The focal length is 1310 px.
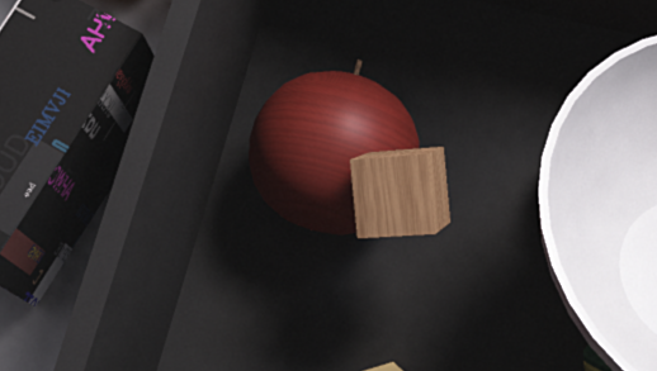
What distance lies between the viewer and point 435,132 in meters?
0.622

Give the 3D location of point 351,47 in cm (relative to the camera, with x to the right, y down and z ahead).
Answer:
(1.1, -6.7, 63.6)

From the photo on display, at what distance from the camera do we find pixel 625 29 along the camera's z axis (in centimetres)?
62.6

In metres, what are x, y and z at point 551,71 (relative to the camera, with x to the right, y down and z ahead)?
(0.107, -0.055, 0.626)

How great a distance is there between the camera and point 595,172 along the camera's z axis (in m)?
0.529

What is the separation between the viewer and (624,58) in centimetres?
50.6

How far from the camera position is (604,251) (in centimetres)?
52.8

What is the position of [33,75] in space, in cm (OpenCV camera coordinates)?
(-12.8, -4.8, 56.5)

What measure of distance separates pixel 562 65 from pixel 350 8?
0.350ft

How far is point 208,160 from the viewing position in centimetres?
60.1

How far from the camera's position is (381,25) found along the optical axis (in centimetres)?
63.8

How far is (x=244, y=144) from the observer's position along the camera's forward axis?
2.055 feet

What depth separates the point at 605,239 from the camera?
53.0cm

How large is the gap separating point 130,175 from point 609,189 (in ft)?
0.637
